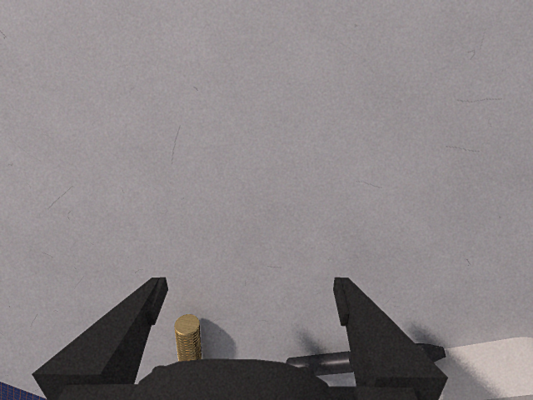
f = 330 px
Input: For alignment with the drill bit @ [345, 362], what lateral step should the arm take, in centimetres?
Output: right: 5.6
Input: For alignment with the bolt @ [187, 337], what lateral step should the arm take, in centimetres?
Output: left: 4.2
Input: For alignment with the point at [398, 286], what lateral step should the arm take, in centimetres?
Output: right: 8.0
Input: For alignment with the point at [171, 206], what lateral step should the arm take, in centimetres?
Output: left: 4.5
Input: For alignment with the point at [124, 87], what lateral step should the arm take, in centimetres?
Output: left: 5.7
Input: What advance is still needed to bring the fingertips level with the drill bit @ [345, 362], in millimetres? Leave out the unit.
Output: 29
